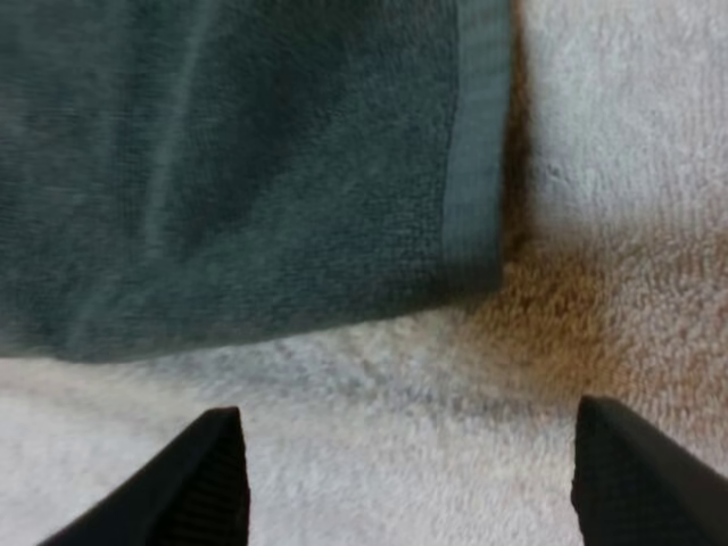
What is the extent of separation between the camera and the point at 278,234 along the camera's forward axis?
0.205 m

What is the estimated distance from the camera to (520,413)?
0.195m

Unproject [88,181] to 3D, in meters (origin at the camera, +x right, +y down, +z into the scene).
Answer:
(-0.096, -0.035, 0.235)

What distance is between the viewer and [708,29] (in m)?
0.169

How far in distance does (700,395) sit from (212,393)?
14.7 cm

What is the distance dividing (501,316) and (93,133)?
0.482ft

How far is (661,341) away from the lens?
7.09 inches

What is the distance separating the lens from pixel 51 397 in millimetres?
259

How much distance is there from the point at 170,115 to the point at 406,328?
0.099 metres

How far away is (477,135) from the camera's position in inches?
7.26

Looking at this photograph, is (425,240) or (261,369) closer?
(425,240)

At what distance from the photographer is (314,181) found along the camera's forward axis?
20.2 centimetres

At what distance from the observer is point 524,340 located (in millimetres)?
192

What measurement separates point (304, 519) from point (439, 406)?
2.40 inches

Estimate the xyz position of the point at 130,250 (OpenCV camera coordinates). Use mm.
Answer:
(-80, -11, 229)

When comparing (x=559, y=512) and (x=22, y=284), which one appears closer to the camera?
(x=559, y=512)
